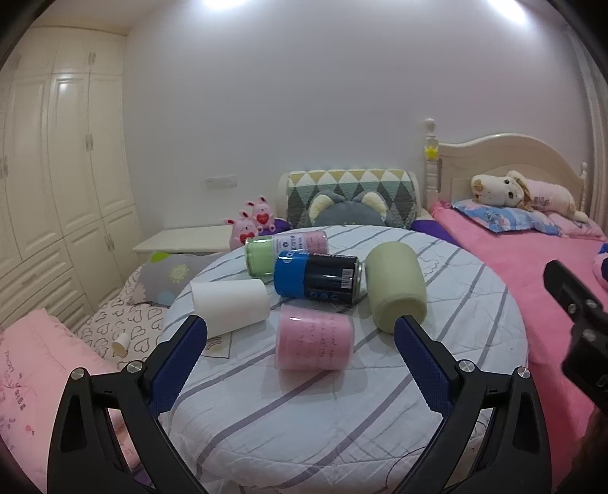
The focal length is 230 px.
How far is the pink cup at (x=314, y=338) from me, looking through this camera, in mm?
approx. 187 mm
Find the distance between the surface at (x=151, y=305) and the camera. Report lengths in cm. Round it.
approx. 103 cm
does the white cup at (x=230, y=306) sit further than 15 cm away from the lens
yes
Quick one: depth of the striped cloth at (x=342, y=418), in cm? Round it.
approx. 16 cm
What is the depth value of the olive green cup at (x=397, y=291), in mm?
approx. 227 mm
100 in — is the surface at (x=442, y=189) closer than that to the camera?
yes
